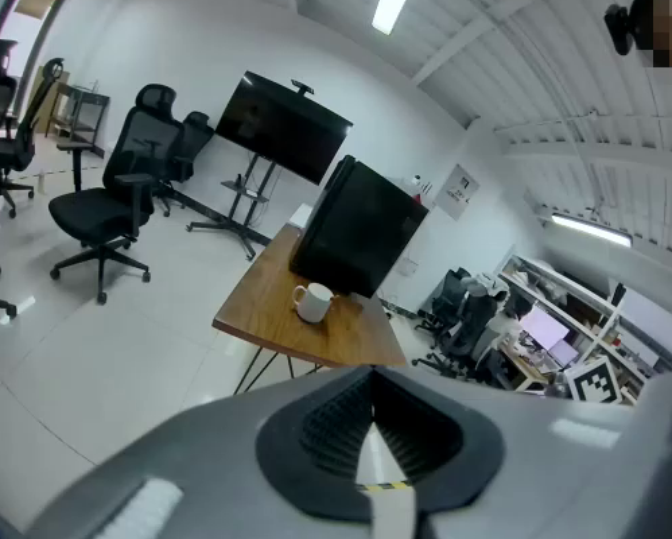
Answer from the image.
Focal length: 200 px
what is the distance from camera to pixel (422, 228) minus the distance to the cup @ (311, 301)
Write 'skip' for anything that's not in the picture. 1.80 meters
